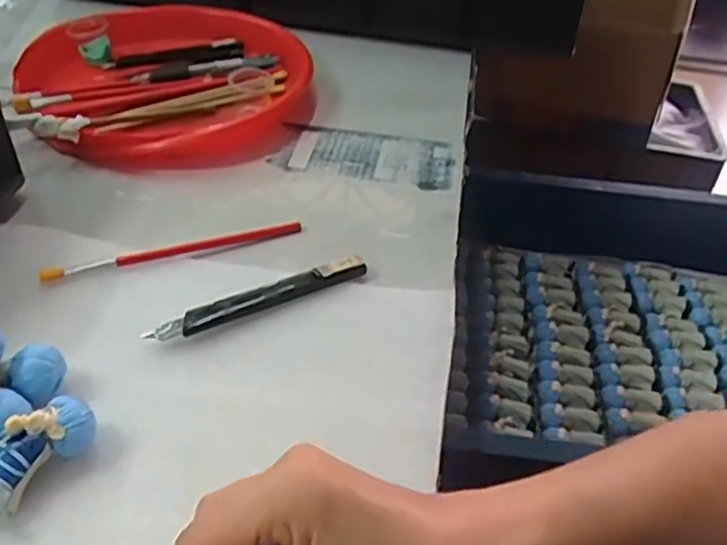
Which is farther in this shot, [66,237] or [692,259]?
[692,259]

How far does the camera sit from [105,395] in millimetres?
364

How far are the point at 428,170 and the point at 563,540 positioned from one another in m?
0.360

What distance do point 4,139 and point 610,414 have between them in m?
0.583

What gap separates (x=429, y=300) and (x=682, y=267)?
58.0 centimetres

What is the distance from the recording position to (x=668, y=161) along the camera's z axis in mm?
1573

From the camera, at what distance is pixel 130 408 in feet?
1.178

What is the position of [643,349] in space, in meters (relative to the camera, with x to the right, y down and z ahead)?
(0.307, 0.085, 0.752)

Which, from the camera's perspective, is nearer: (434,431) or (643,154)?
(434,431)

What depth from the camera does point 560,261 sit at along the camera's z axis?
87.0cm

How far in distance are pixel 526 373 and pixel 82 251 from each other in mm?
463

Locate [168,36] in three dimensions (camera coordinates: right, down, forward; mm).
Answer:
(-207, -251, 734)

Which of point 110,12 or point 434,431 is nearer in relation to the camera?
point 434,431

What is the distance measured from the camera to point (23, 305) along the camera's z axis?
16.18 inches

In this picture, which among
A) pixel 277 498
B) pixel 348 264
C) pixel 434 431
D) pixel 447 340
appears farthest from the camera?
pixel 348 264

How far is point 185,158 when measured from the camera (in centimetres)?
56.0

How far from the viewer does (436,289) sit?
44.0 centimetres

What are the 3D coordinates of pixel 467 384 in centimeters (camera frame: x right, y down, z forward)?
(10.7, 11.5, 70.3)

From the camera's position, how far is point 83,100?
593 mm

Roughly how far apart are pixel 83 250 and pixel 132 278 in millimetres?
43

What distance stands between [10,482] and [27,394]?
49 mm

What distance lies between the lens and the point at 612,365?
732 millimetres

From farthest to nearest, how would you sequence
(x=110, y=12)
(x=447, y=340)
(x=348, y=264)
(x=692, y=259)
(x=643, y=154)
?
(x=643, y=154) > (x=692, y=259) > (x=110, y=12) > (x=348, y=264) > (x=447, y=340)
